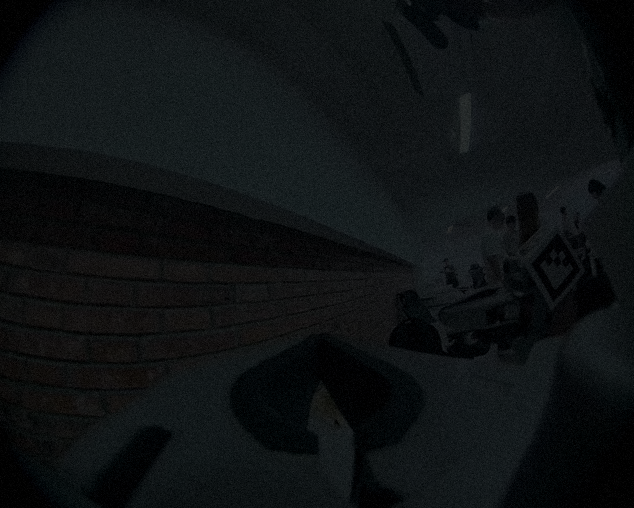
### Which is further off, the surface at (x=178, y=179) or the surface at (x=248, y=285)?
the surface at (x=248, y=285)

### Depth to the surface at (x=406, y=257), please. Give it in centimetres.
~201.7 cm

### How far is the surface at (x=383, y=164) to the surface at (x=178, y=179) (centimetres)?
~242.5 cm

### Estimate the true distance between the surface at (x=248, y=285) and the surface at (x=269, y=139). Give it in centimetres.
~49.9 cm

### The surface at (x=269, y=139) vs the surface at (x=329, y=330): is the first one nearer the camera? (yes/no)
yes

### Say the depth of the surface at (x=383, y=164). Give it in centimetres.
~201.9 cm

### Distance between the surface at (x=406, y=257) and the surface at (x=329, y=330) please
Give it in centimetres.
~181.6 cm

